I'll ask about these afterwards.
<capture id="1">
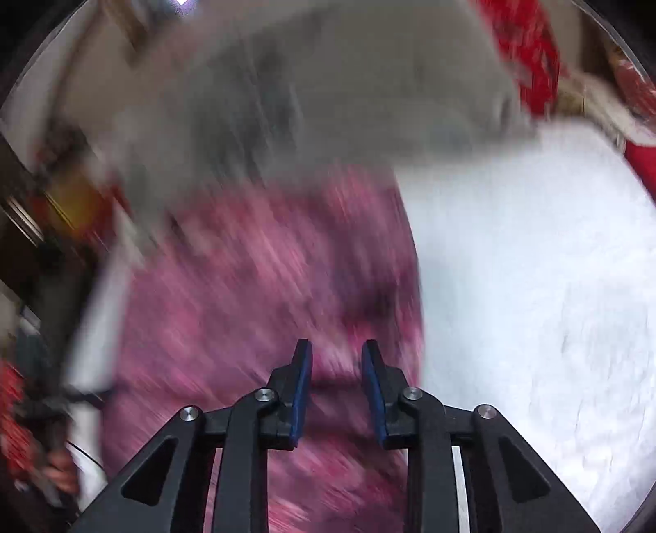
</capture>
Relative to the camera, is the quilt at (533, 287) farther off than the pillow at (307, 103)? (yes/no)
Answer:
no
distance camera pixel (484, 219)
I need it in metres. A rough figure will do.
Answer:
0.16 meters
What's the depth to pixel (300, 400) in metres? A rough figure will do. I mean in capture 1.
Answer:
0.08 meters
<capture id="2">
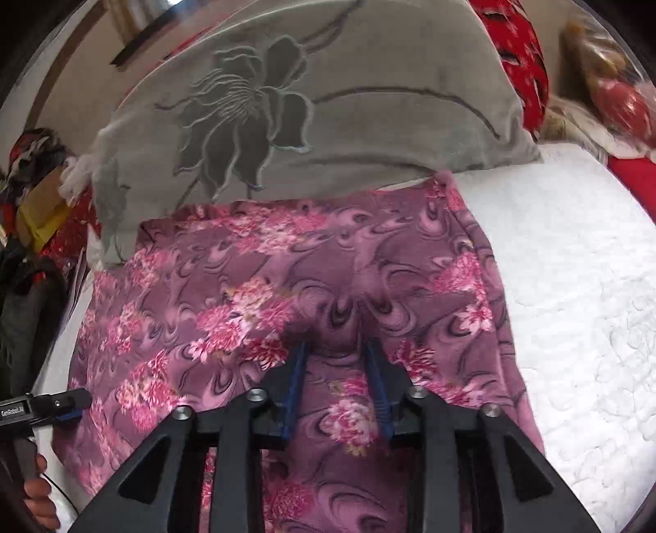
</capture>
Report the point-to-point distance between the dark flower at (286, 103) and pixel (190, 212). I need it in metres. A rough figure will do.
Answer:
0.14 meters
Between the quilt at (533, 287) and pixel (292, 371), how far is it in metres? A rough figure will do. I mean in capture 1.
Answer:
0.15 meters
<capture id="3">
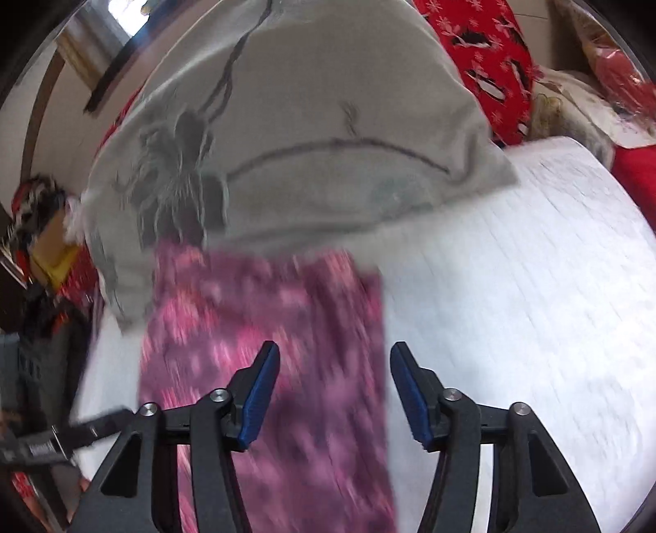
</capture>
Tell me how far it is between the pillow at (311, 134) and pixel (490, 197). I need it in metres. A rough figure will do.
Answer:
0.15 meters
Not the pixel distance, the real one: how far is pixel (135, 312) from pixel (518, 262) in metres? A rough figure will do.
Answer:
0.48 meters
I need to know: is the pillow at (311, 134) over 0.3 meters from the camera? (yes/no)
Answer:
no
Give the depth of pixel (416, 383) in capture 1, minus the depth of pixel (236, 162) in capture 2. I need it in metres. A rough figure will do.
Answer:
-0.09 meters
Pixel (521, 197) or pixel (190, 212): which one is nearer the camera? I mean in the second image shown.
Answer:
pixel (521, 197)
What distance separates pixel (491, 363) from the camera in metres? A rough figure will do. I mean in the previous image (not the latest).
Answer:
0.09 meters
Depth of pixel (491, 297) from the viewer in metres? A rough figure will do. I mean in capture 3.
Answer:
0.14 meters
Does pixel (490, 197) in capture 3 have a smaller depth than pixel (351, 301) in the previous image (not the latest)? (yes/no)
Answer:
no
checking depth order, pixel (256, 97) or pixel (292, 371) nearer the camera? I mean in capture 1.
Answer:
pixel (292, 371)
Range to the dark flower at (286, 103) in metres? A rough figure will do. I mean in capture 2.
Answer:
0.18 meters
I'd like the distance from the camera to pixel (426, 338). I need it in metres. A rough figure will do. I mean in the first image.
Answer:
0.14 meters
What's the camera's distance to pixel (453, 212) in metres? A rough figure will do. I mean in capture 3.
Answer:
0.19 meters
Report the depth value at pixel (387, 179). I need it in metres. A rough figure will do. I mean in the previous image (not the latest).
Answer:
0.22 meters
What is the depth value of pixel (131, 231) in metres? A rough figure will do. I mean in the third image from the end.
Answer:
0.36 meters
